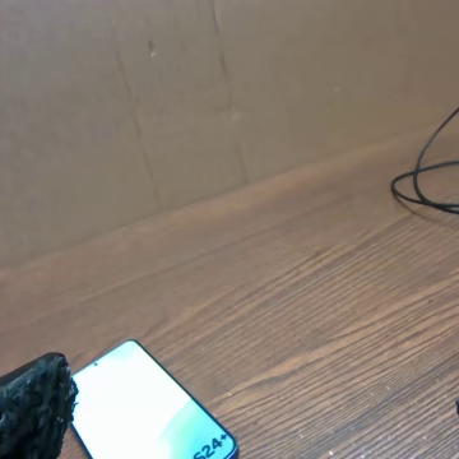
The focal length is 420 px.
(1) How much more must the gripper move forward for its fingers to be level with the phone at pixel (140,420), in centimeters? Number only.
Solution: 13.4
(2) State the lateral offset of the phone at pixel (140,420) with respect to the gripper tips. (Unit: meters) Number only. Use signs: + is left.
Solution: 0.096
